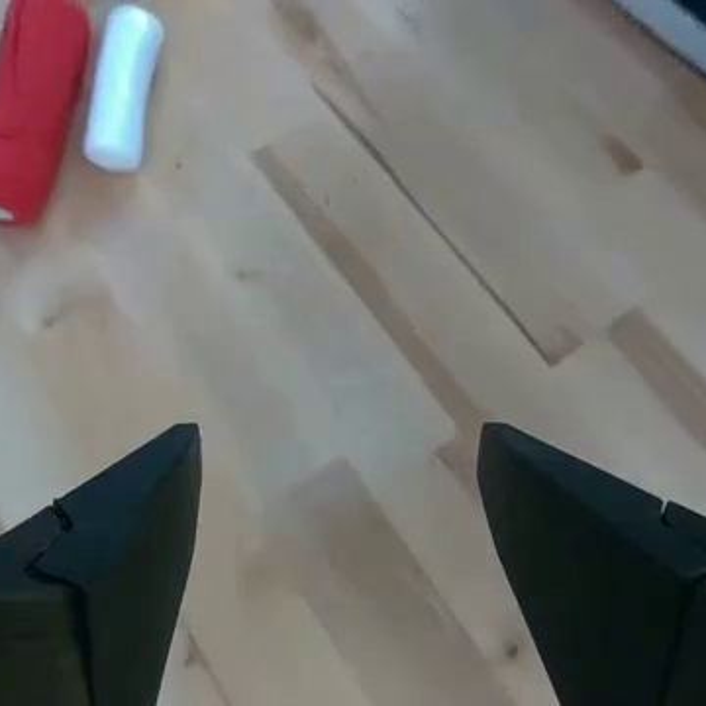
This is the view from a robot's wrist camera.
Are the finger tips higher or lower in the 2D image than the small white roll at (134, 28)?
lower
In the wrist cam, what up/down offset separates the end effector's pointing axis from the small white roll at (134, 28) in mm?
up: 93mm
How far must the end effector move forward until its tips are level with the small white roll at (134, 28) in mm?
227mm
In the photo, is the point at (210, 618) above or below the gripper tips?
below
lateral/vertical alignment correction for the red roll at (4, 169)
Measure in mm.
left: 135mm / up: 34mm
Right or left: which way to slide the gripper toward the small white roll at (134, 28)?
left
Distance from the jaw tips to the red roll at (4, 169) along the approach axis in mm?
186mm
